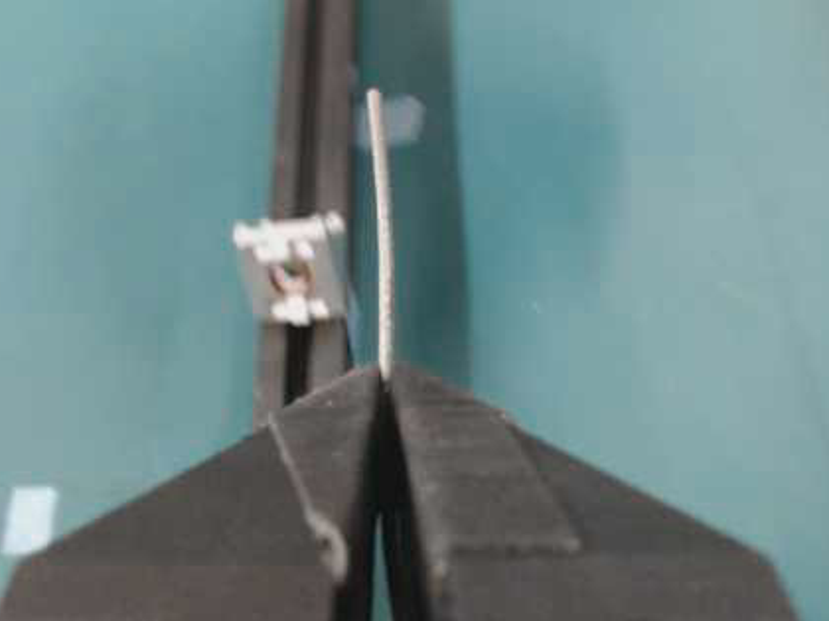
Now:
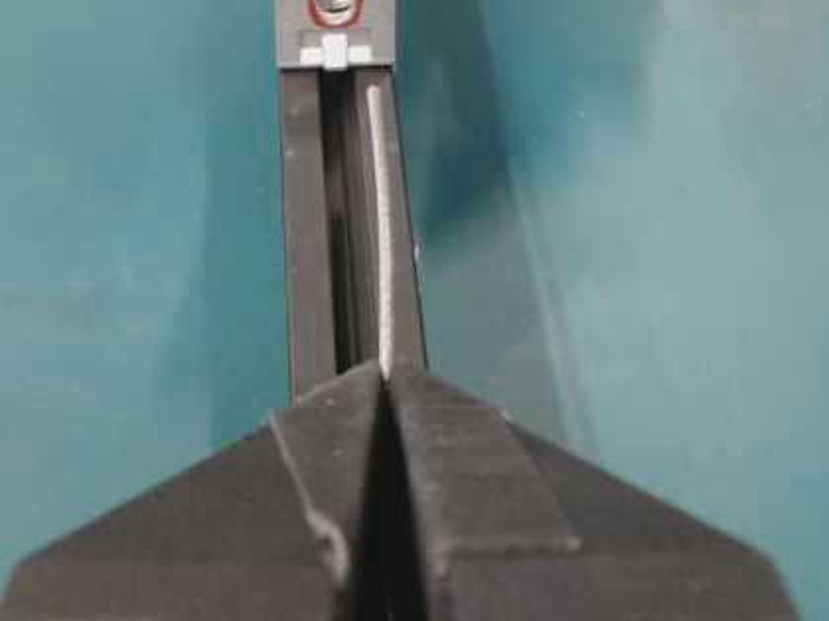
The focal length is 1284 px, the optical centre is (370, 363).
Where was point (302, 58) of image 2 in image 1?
[275, 315]
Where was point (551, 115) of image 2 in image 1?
[507, 314]
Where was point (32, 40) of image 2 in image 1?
[98, 264]
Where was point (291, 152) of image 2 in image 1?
[260, 395]
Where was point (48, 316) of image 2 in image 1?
[99, 503]
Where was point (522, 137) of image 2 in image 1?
[481, 335]
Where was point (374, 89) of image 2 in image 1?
[328, 338]
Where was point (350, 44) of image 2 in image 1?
[309, 305]
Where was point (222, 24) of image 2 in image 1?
hidden
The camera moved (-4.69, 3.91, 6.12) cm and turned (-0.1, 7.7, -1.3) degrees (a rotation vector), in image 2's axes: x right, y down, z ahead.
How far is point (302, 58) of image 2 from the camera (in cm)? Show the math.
In image 1: (275, 315)
Lens distortion: small
With the camera's turn undone = (275, 315) rotated by (0.1, -7.7, 1.3) degrees = (100, 308)
Disparity in y = 308 − 58 = 250 px
Pixels from centre = 308 − 363 = -55 px
Depth = (focal length × move down − pixels from centre × move ahead) / disparity = (1284 × 3.91 − (-55) × 6.12) / 250 = (5020.44 − (-336.6)) / 250 = 5357.04 / 250 = 21.4 cm
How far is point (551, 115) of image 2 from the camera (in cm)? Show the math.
In image 1: (507, 314)
Lens distortion: small
With the camera's turn undone = (507, 314) rotated by (0.1, -7.7, 1.3) degrees = (335, 313)
Disparity in x = 335 − 551 = -216 px
Pixels from centre = 335 − 370 = -35 px
Depth = (focal length × move right − pixels from centre × move ahead) / disparity = (1284 × (-4.69) − (-35) × 6.12) / (-216) = (-6021.96 − (-214.2)) / (-216) = -5807.76 / (-216) = 26.9 cm
